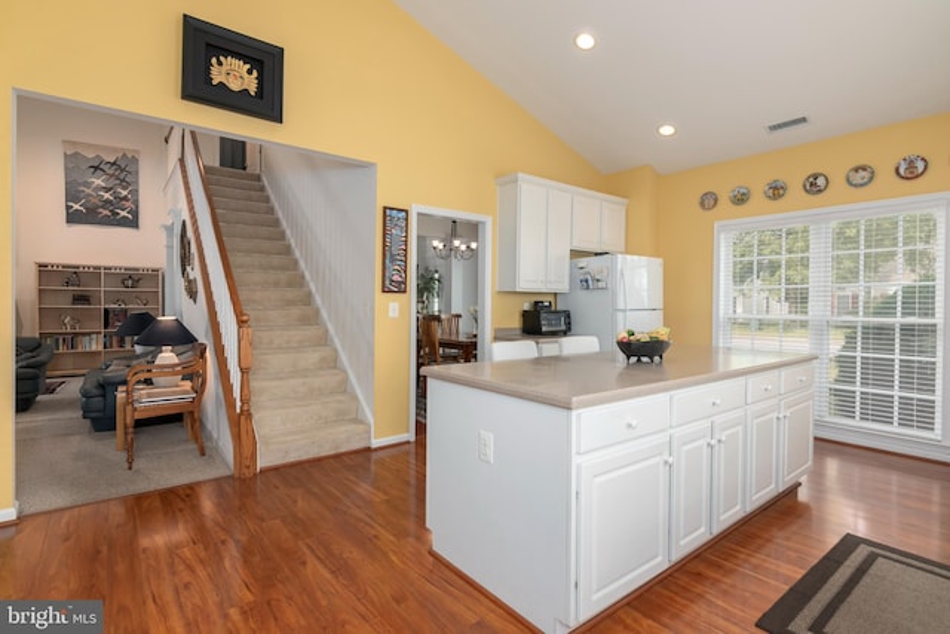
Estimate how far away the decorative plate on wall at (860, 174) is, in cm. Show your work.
Opposite edges: (845, 176), (875, 176)
Physical size ≈ 26.4 cm
Size in the image = 875 - 845 = 30 px
Focal length ≈ 500 px
Distance from the camera = focal length × physical size / size in the image = 500 × 26.4 / 30 = 440.0 cm
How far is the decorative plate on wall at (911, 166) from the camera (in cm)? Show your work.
Opposite edges: (894, 167), (928, 167)
Physical size ≈ 28.4 cm
Size in the image = 928 - 894 = 34 px
Distance from the camera = focal length × physical size / size in the image = 500 × 28.4 / 34 = 417.6 cm
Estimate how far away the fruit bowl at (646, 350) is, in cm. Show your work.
Opposite edges: (617, 347), (670, 345)
Physical size ≈ 28.5 cm
Size in the image = √((670 - 617)² + (347 - 345)²) = 53 px
Distance from the camera = focal length × physical size / size in the image = 500 × 28.5 / 53 = 268.9 cm
